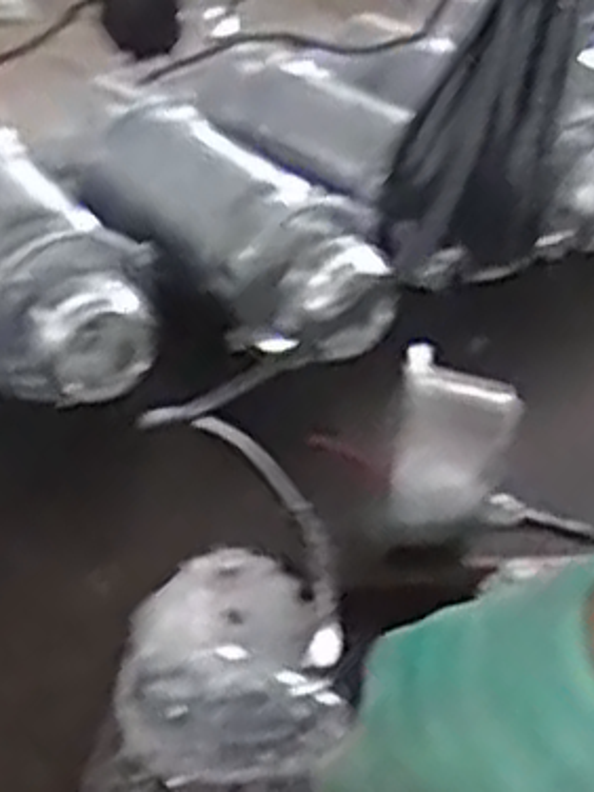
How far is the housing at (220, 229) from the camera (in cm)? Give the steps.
Opposite edges: (93, 149), (391, 324)
Real size ≈ 28.9 cm
Size in pixels = √((391 - 93)² + (324 - 149)²) = 346 px
Focal length ≈ 1380 px
Depth = focal length · real size / size in pixels = 1380 · 28.9 / 346 = 115.3 cm
